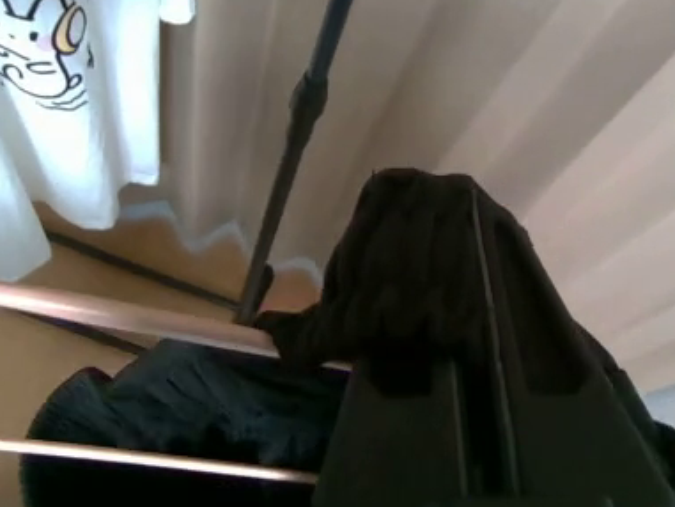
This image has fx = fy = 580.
Check if the surface at <280, 236> is closer to camera than the surface at <85, 211>.
=> no
The surface at <663, 85> vs the surface at <62, 192>: is the first one nearer the camera?
=> yes
Which one's further back, the surface at <167, 31> or the surface at <218, 227>?
=> surface at <218, 227>
Quick check: how far is the surface at <167, 116> from the surface at <280, 236>? Give it in cm. Number only.
=> 45.5
Camera distance of the surface at <167, 116>? Give it in cm. Number only.
=> 97.2
How far is the surface at <62, 192> to the surface at <663, 85>? Give it in cm. Number only.
=> 84.6
Estimate the distance that separates the surface at <218, 227> and the surface at <85, 211>. Give it in cm. Number only.
=> 43.9
